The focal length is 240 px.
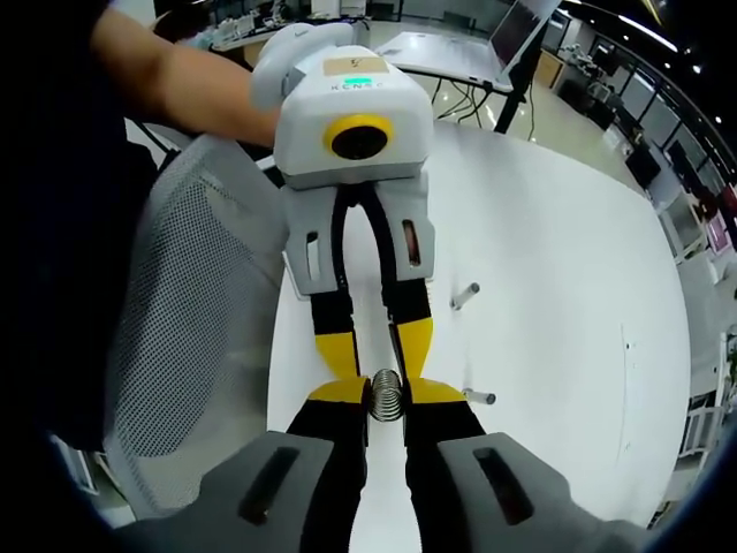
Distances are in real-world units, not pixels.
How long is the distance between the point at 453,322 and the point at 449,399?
0.198m

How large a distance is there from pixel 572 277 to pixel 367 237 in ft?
1.096

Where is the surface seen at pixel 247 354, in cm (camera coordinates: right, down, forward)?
(-16.4, 10.1, 26.6)

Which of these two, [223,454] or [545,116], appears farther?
[545,116]

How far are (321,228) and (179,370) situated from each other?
0.701ft

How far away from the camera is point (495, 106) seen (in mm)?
1772

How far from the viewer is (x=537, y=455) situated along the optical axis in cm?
19.7

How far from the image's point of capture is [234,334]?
0.249m

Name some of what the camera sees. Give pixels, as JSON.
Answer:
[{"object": "mesh chair", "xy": [197, 324]}]

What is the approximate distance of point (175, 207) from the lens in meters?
0.168

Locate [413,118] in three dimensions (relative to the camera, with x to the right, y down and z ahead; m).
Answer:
(0.013, -0.057, 0.075)

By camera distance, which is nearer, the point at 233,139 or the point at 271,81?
the point at 271,81

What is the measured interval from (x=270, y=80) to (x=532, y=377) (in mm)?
364

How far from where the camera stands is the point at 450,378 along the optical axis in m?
0.244

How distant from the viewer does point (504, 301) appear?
28.3 centimetres

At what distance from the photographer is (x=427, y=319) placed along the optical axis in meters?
0.129

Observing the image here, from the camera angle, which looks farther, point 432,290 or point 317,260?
point 432,290

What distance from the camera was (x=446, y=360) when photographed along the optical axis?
0.829 feet
